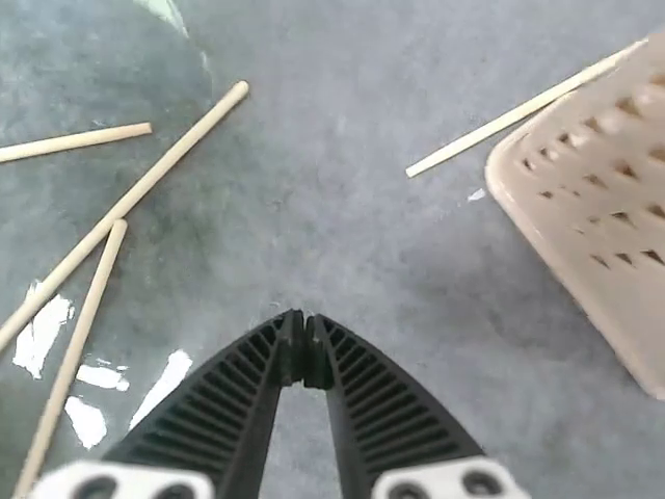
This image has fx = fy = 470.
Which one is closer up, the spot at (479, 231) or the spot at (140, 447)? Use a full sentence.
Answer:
Between the spot at (140, 447) and the spot at (479, 231), the nearer to the camera turns out to be the spot at (140, 447).
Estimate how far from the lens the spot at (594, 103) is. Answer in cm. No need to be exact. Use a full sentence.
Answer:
The range from the camera to the spot at (594, 103) is 14 cm.
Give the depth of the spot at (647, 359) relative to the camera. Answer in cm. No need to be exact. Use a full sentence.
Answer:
From the viewpoint of this photo, the spot at (647, 359) is 20 cm away.
